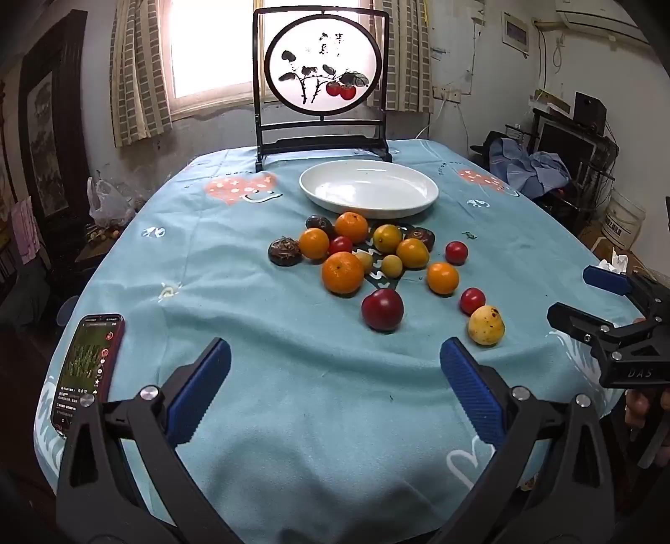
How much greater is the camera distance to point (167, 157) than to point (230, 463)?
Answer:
94.5cm
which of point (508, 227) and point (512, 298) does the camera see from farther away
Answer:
Point (508, 227)
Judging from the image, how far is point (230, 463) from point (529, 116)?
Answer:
204.2cm
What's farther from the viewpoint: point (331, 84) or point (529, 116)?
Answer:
Point (529, 116)
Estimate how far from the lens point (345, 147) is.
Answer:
66.9cm
